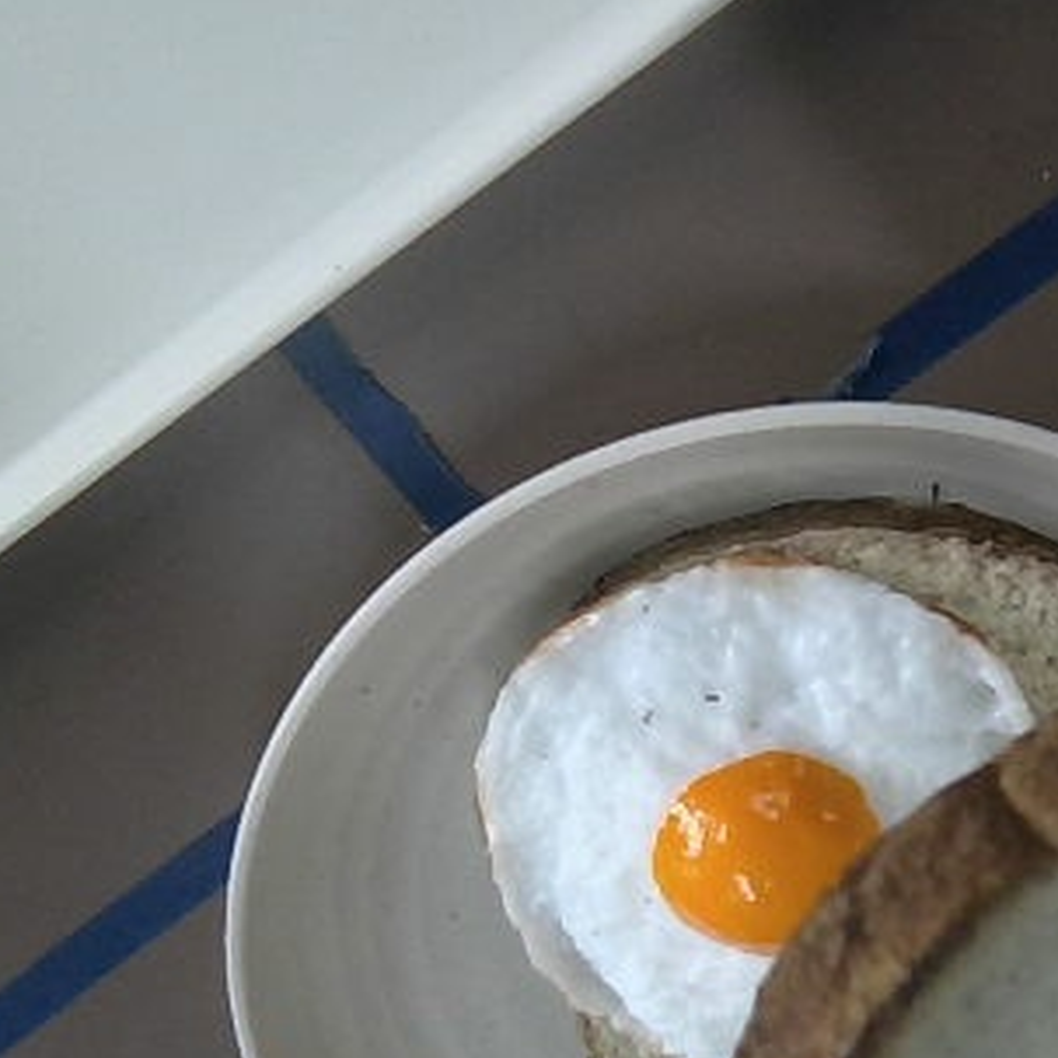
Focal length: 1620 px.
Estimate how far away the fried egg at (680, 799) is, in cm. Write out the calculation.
True size ≈ 8.5 cm
Edge pixels: (535, 961), (875, 582)
Apparent size = sqrt((875 - 535)^2 + (961 - 582)^2) = 509 px
Depth = focal length * true size / apparent size = 1620 * 8.5 / 509 = 27.1 cm
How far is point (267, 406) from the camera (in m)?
0.254
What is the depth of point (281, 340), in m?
0.249
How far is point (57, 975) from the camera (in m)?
0.295
